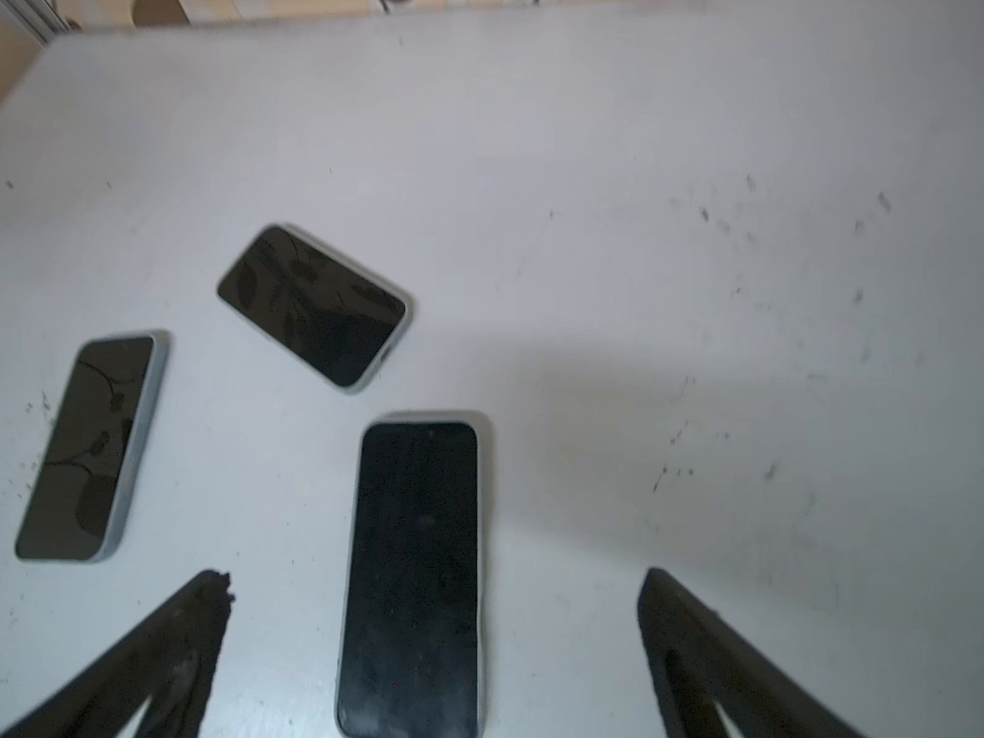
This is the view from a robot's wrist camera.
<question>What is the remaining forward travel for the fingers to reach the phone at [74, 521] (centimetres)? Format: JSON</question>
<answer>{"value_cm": 13.7}</answer>
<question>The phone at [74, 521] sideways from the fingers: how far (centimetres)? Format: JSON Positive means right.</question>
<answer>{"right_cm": -23.1}</answer>
